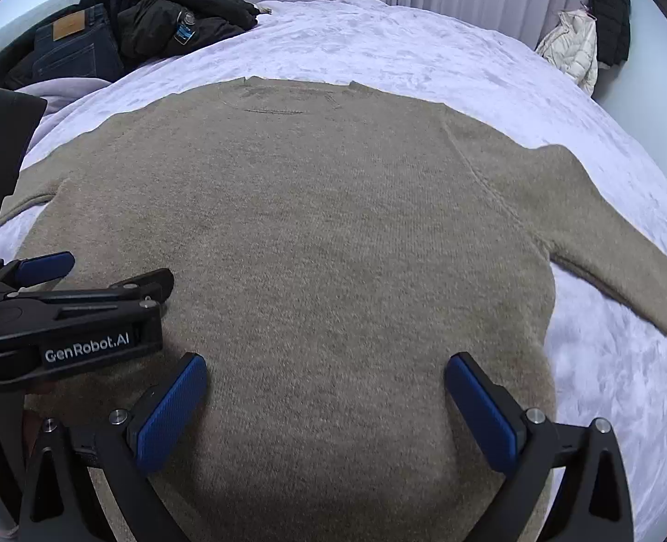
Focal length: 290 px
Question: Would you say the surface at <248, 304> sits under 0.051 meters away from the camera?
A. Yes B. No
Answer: B

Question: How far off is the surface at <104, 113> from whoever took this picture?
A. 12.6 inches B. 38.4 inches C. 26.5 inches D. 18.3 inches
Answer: A

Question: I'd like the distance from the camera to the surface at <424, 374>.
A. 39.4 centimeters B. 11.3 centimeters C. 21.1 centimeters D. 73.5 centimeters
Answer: B

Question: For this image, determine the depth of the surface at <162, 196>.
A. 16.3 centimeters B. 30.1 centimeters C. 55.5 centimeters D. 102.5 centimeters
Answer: A

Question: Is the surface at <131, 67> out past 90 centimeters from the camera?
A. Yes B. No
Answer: B

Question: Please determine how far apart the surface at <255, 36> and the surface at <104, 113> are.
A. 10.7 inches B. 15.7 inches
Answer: B

